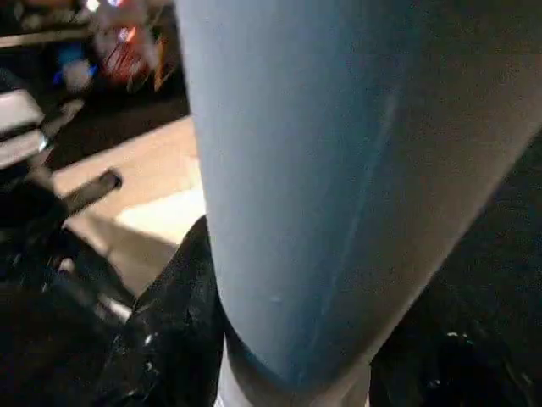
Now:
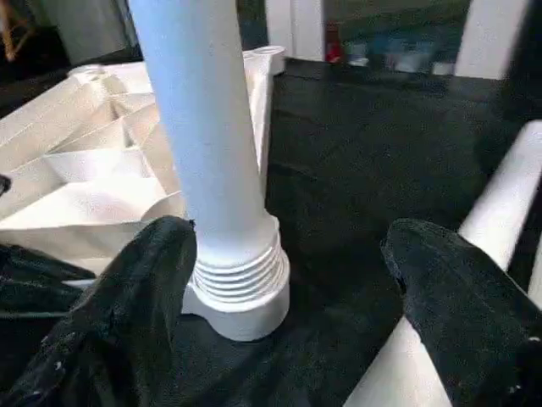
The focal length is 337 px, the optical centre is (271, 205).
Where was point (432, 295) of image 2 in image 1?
on the gripper
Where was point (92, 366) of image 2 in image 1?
on the gripper
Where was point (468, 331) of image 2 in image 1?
on the gripper
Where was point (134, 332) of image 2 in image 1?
on the gripper
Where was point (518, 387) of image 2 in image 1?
on the gripper
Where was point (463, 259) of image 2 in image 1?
on the gripper
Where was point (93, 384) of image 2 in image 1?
on the gripper
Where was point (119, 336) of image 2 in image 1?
on the gripper
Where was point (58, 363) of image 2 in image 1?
on the gripper
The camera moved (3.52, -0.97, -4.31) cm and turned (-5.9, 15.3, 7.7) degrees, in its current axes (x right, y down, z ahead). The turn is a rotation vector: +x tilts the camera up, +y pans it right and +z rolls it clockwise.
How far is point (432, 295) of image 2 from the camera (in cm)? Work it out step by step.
In image 1: it moves with the camera, so can't triangulate
Depth by eye ~ 8.0 cm
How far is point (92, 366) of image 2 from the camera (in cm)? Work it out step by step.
In image 1: it moves with the camera, so can't triangulate
Depth by eye ~ 5.6 cm
